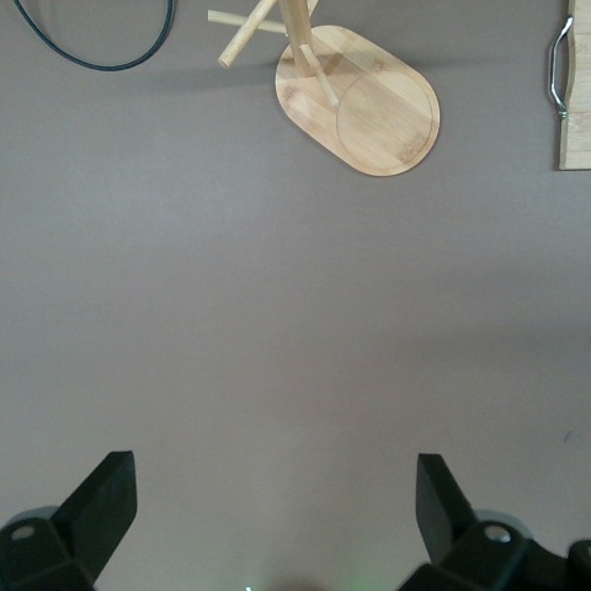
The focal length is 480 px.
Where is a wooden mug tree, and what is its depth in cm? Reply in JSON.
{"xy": [363, 104], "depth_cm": 59.3}
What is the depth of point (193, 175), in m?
0.630
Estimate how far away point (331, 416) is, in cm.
67.0
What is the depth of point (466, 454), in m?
0.667
